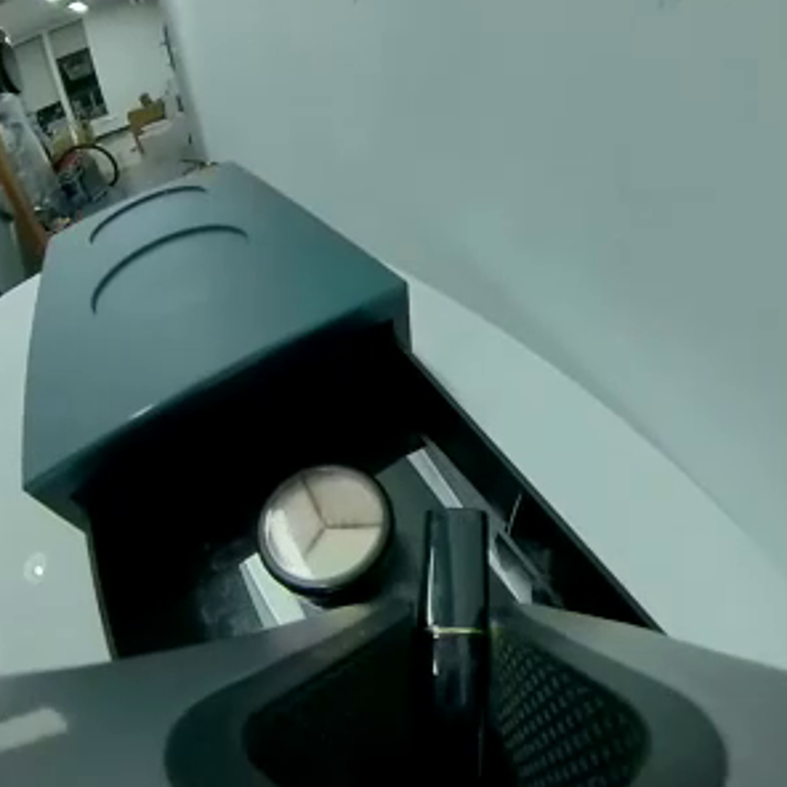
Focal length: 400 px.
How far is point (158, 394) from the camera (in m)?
0.113
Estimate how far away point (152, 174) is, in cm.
274.7
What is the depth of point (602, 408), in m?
0.204
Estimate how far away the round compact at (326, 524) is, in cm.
14.2
